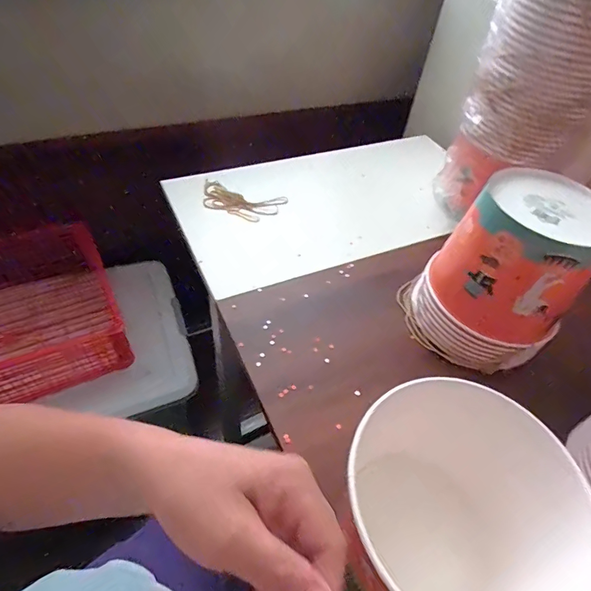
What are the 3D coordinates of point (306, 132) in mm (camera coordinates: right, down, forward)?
(28, -422, 1035)

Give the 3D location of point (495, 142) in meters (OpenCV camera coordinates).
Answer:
(0.280, -0.213, 0.557)

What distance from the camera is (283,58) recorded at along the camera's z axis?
857mm

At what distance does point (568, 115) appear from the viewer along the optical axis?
0.514 m

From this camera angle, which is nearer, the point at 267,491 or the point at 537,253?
the point at 267,491

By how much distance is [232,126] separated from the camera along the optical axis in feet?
3.008

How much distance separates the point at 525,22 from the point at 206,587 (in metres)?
0.819

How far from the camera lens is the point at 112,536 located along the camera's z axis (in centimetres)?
50.7

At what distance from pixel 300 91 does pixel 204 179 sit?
0.425m

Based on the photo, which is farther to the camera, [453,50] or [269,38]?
[453,50]

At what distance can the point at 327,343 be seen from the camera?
1.609ft

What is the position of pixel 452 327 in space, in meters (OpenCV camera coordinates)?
(0.183, 0.038, 0.463)

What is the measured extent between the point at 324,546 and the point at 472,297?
32.4 cm

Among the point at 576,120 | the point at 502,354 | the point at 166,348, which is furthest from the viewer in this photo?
the point at 166,348

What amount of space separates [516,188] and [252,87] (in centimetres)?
65.9

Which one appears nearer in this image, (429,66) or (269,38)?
(269,38)

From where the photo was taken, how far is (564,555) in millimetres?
258

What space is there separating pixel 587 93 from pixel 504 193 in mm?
222

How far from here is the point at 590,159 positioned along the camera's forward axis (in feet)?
2.027

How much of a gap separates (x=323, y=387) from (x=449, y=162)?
0.416m

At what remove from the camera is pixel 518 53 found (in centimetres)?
50.1

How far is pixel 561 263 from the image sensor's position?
14.66 inches

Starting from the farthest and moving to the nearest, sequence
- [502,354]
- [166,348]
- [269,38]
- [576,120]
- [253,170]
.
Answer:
[166,348], [269,38], [253,170], [576,120], [502,354]
